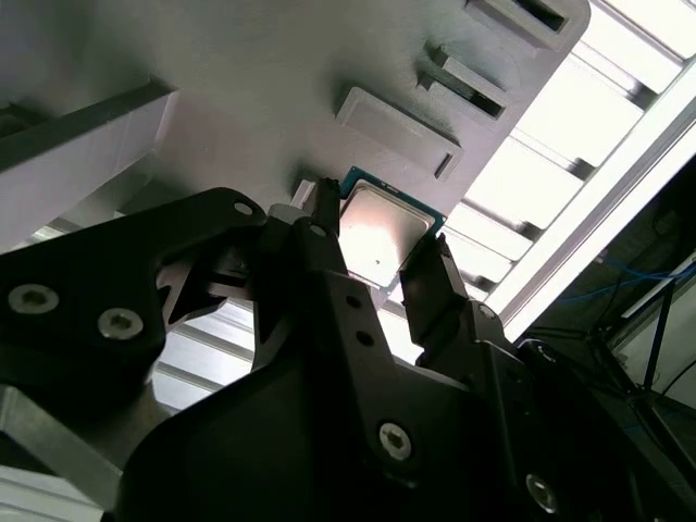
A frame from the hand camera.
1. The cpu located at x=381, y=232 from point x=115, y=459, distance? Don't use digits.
Eleven centimetres
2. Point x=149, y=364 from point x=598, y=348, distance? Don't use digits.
One hundred thirty-four centimetres
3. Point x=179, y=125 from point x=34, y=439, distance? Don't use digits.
Seventeen centimetres
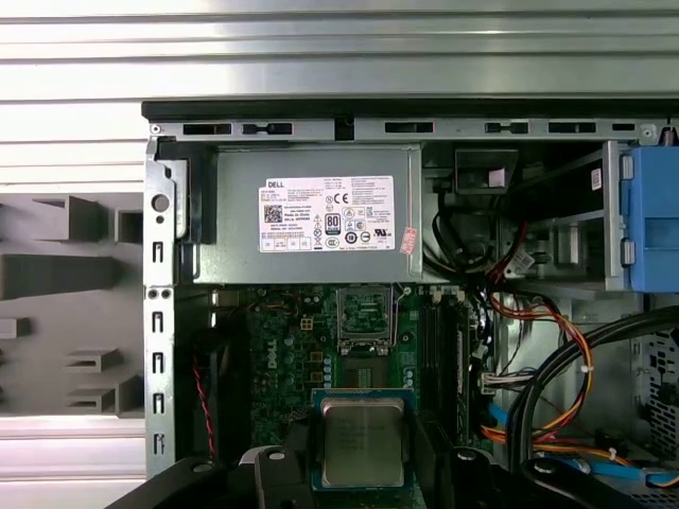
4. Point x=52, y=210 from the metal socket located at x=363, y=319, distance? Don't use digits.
Thirty-one centimetres
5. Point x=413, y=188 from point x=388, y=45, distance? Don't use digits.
Twenty-three centimetres
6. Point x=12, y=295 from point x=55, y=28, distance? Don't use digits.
Twenty-nine centimetres
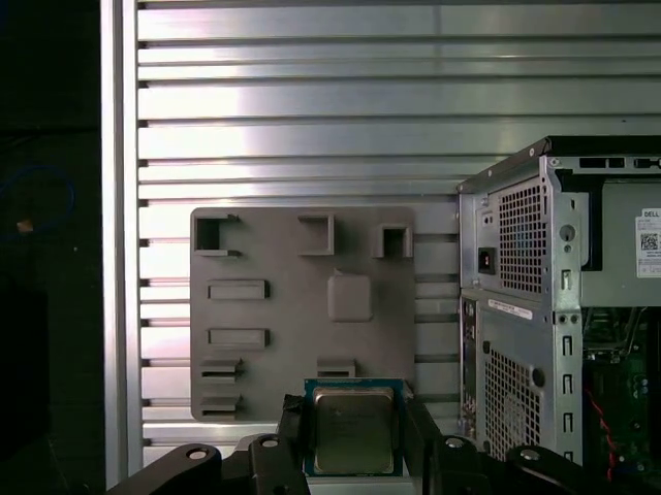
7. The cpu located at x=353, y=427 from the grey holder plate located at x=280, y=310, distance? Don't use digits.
Twenty-five centimetres
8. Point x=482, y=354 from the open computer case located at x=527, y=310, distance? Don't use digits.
Nine centimetres
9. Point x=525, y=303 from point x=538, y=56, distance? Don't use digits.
Twenty-eight centimetres
